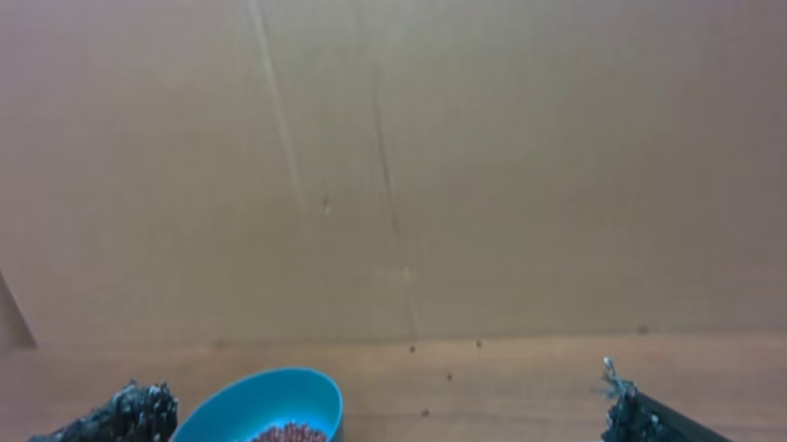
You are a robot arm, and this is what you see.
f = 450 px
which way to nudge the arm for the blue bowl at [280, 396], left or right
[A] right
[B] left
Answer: [B] left
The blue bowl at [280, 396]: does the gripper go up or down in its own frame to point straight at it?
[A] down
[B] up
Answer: [A] down
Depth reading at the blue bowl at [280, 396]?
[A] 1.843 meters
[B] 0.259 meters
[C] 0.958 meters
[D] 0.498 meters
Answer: [D] 0.498 meters
